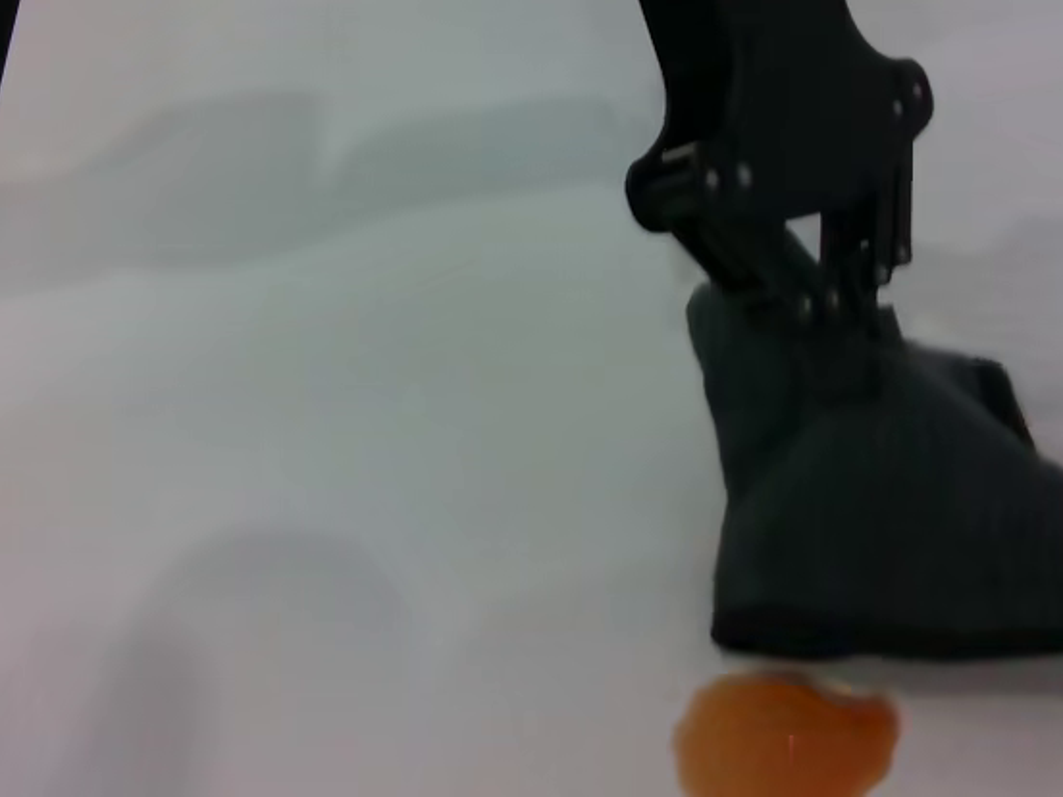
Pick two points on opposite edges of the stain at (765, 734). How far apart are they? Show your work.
Physical span ≈ 5.5 cm
Endpoints: (674, 734), (898, 734)
Span in the image = 898 - 674 = 224 px
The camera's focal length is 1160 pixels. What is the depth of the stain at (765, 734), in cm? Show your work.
Distance = focal length × physical span / span in the image = 1160 × 5.5 / 224 = 28.5 cm
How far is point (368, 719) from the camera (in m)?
0.30
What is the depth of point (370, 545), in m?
0.34
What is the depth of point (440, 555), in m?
0.34
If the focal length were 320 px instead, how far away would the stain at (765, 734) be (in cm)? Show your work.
Distance = focal length × physical span / span in the image = 320 × 5.5 / 224 = 7.9 cm
